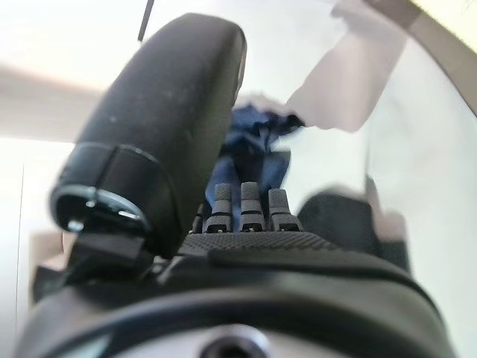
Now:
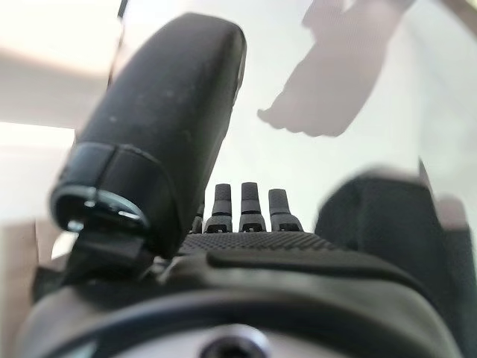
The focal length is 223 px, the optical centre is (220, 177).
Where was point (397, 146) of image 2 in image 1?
[352, 168]
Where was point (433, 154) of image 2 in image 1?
[381, 175]
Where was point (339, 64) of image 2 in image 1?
[308, 97]
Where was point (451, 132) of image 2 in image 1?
[398, 156]
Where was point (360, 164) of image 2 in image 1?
[322, 183]
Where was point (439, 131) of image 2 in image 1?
[387, 155]
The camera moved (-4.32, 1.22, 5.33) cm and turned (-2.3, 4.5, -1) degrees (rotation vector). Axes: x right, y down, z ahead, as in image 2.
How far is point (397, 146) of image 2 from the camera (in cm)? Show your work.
Same point in image 1: (352, 168)
Lens distortion: small
Corrected for the turn = (352, 168) rotated by (2.3, -4.5, 1) degrees = (330, 162)
Disparity in x = 330 - 397 = -67 px
Pixels from centre = 330 - 220 = 110 px
Depth = (focal length × move right - pixels from centre × move ahead) / disparity = (223 × (-4.32) - 110 × 5.33) / (-67) = (-963.36 - 586.3) / (-67) = -1549.66 / (-67) = 23.1 cm
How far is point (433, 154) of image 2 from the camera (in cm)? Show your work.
Same point in image 1: (381, 175)
Lens distortion: small
Corrected for the turn = (381, 175) rotated by (2.3, -4.5, 1) degrees = (356, 169)
Disparity in x = 356 - 433 = -77 px
Pixels from centre = 356 - 220 = 136 px
Depth = (focal length × move right - pixels from centre × move ahead) / disparity = (223 × (-4.32) - 136 × 5.33) / (-77) = (-963.36 - 724.88) / (-77) = -1688.24 / (-77) = 21.9 cm
